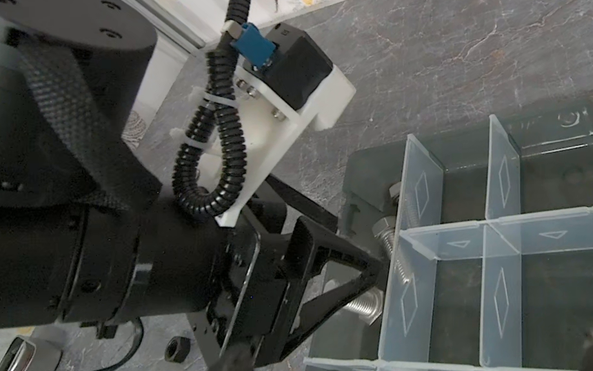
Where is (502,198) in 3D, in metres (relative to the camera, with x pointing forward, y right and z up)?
(0.260, 0.131, -0.009)

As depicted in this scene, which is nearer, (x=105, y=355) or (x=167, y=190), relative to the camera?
(x=167, y=190)

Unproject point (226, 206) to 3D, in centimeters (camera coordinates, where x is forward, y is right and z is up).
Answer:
(21.1, -2.8, -0.7)

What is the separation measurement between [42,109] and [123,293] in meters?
0.09

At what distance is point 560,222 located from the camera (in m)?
0.22

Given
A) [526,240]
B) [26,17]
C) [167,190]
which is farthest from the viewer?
[526,240]

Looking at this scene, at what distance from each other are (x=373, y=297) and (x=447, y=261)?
0.192ft

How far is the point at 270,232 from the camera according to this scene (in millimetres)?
229

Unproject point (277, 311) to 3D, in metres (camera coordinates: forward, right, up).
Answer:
(0.223, -0.006, -0.054)

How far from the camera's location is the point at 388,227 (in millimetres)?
336

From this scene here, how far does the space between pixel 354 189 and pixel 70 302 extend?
0.20 m

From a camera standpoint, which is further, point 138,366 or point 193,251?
point 138,366

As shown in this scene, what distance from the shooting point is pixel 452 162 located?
0.32m

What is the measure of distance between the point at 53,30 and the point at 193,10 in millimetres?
727

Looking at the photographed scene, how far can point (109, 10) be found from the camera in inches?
6.87

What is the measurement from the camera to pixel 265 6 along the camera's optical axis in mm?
732

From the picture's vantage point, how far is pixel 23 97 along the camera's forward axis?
6.09 inches

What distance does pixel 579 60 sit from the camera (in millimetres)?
291

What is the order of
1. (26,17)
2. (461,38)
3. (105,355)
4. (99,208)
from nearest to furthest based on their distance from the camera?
(26,17), (99,208), (461,38), (105,355)

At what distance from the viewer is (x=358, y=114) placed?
0.46 metres

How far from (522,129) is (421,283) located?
0.12 meters

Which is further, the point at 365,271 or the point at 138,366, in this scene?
the point at 138,366

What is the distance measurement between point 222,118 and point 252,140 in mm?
18
